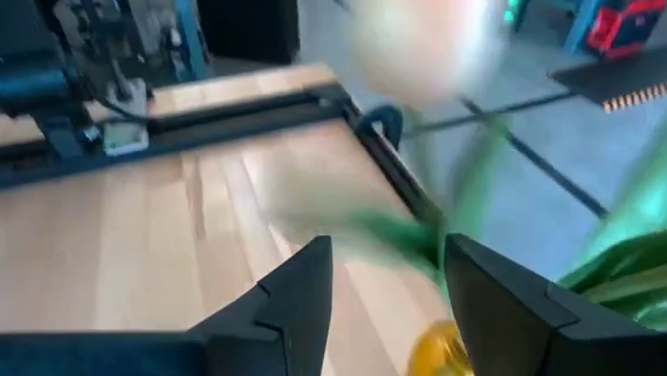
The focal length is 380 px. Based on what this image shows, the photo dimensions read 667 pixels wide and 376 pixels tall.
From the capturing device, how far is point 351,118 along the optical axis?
1.830 feet

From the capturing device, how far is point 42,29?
1.299 feet

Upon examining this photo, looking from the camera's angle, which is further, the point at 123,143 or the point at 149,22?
the point at 149,22

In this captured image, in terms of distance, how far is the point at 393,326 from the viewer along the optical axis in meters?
0.339

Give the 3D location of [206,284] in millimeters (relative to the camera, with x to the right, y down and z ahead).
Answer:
(-125, 94, 375)

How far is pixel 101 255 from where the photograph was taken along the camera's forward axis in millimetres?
401

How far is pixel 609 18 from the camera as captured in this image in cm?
249.5

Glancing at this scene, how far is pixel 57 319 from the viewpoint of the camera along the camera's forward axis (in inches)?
13.78

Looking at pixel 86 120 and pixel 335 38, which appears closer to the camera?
pixel 86 120

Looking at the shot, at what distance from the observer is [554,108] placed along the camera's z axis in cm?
216.9

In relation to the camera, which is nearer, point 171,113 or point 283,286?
point 283,286

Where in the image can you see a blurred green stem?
(412,243)

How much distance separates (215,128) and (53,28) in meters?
0.207

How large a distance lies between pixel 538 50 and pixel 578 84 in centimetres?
51.8

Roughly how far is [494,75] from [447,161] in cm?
103.0

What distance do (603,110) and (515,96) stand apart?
0.494 m

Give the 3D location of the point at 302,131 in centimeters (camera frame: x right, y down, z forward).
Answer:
(-4.5, -8.3, 56.1)

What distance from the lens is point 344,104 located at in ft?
1.905
